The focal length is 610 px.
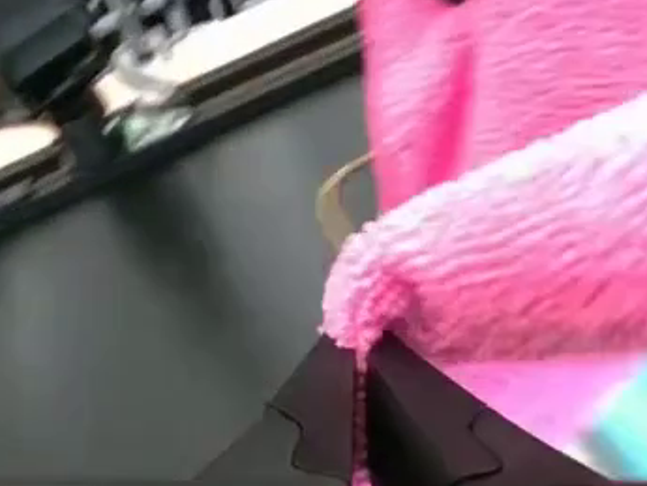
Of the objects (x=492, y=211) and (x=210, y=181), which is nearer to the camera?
(x=492, y=211)

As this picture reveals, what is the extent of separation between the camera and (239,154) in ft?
1.666

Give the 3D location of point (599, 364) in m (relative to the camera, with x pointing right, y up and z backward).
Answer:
(0.046, -0.020, -0.102)

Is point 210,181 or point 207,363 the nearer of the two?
point 207,363

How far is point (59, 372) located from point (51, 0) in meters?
0.263

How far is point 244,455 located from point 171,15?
7.117 ft

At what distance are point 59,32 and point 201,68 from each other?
0.561ft

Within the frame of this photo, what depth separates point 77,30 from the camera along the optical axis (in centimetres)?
44.4

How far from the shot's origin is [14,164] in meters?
0.549

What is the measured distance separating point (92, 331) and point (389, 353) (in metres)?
0.375

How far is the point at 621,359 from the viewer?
10.1 centimetres

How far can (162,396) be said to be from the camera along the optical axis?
0.372m

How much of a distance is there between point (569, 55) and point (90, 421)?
1.162ft

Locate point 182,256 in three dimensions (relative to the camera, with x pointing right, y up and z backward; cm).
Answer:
(-10.5, -1.0, -44.8)

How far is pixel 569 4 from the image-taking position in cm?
11.3

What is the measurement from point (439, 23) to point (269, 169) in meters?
0.364

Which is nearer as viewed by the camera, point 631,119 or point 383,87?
point 631,119

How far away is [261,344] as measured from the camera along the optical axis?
0.378 metres

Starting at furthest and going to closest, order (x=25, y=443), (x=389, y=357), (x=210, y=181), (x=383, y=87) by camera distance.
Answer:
1. (x=210, y=181)
2. (x=25, y=443)
3. (x=383, y=87)
4. (x=389, y=357)

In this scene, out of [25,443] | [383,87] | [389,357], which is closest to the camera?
[389,357]

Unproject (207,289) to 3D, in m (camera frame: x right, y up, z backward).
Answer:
(-0.081, -0.033, -0.419)

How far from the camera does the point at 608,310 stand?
0.098m

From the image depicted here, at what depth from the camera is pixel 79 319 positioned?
1.418 feet
